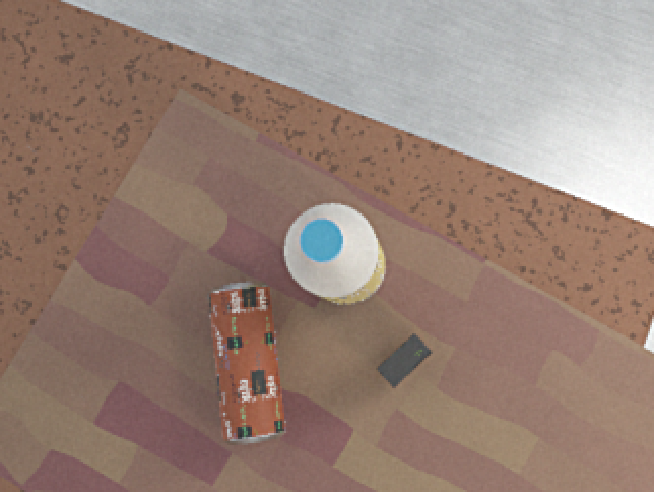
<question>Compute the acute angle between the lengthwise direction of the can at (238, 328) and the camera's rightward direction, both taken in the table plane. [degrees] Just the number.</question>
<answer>83</answer>
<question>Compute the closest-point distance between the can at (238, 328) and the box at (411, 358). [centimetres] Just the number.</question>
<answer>8.6</answer>
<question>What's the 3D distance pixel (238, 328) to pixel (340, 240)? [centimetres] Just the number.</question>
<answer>20.0</answer>
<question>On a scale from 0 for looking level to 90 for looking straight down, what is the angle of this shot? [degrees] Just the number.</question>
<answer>82</answer>
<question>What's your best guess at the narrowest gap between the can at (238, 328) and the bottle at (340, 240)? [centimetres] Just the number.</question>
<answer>3.4</answer>
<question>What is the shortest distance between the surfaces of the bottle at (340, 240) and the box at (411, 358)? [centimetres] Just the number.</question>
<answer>5.2</answer>
